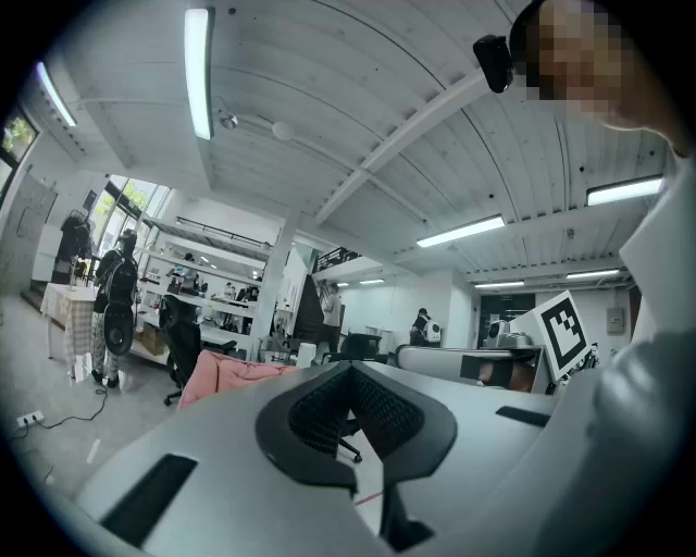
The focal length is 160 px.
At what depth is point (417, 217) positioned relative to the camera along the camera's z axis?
7.951ft

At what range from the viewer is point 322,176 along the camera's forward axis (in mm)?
1966

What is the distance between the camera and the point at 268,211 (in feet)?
8.36

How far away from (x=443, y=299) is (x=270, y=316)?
4.00 m

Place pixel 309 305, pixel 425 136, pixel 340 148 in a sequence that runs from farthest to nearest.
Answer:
pixel 309 305
pixel 340 148
pixel 425 136

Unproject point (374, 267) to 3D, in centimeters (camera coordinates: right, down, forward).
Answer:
(75.8, -39.9, 471.8)

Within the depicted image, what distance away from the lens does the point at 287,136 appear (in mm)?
1130

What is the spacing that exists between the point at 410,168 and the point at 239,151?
6.981ft

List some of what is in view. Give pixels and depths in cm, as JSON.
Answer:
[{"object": "pink chair", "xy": [222, 375], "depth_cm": 74.5}]

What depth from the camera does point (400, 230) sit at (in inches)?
114.28

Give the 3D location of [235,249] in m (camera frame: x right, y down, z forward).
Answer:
(-1.797, -0.497, 2.302)

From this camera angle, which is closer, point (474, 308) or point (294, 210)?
point (294, 210)

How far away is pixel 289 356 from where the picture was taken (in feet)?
5.93

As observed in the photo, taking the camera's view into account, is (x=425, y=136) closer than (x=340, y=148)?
Yes

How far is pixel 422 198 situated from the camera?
1991 mm

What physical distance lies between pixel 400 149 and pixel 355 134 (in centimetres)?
50.4

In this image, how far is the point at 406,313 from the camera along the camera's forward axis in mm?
4701

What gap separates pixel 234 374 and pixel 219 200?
9.614 feet
